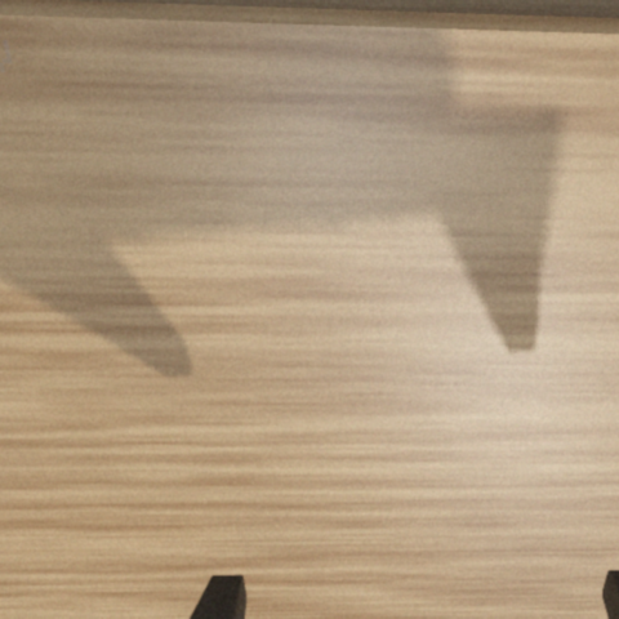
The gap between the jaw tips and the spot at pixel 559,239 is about 66 millimetres.
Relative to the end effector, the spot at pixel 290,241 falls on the left.
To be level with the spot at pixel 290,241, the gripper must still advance 36 millimetres.
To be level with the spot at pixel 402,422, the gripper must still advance 35 millimetres.
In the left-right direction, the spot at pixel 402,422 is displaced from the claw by 2 millimetres left.
